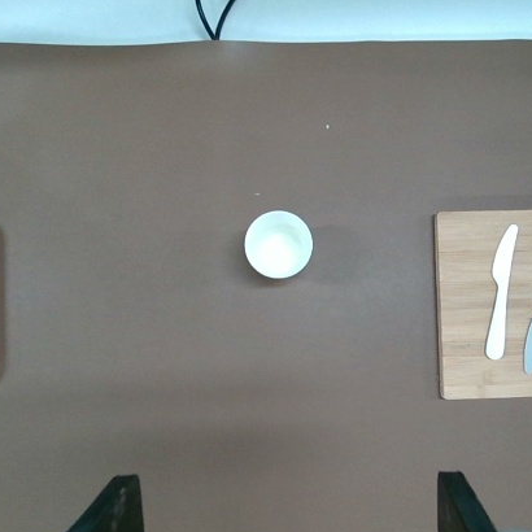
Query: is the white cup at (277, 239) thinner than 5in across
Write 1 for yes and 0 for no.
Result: 1
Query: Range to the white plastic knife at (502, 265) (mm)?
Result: 637mm.
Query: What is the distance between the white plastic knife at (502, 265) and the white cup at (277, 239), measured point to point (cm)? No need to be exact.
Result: 29cm.
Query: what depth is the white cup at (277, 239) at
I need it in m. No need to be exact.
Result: 0.59m.
